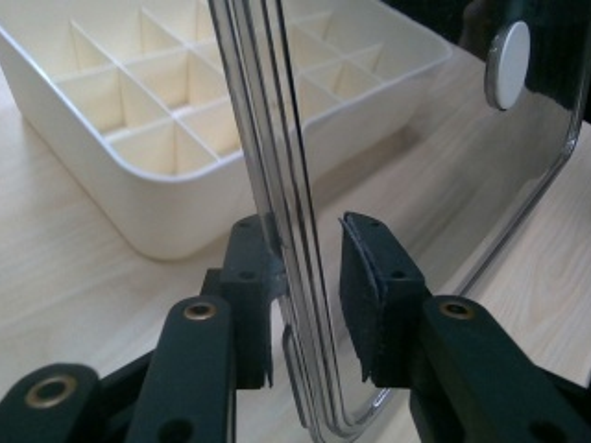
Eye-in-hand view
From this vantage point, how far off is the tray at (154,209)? about 186 millimetres
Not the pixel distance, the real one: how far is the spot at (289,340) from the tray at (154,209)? about 116 millimetres
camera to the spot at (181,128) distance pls about 235 millimetres
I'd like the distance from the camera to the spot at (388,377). about 83 millimetres
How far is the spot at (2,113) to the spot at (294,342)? about 288 millimetres
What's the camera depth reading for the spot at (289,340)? about 96 millimetres
